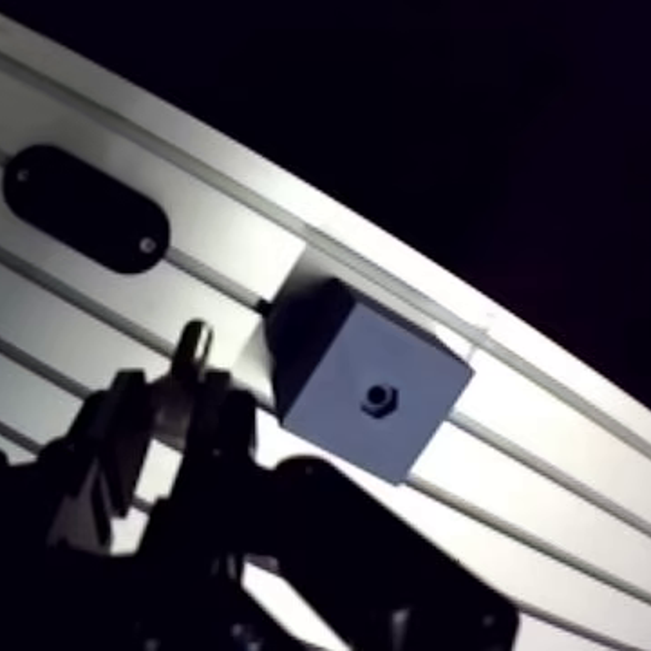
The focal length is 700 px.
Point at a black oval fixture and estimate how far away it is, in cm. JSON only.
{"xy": [67, 198], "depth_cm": 36.2}
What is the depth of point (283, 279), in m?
0.397
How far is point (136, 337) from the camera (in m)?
0.403
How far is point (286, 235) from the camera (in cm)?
39.2
